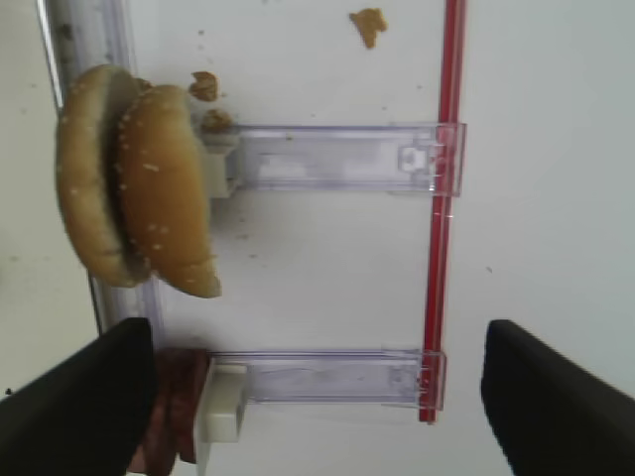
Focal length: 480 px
If this photo were turned upside down, which would then appear higher in it: the domed sesame bun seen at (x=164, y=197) or the crumb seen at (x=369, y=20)?
Answer: the domed sesame bun
If the crumb were turned to face the domed sesame bun, would it be facing to the right or left in the photo?
Answer: left
Should a person facing the camera turn left to look at the domed sesame bun?
Answer: no
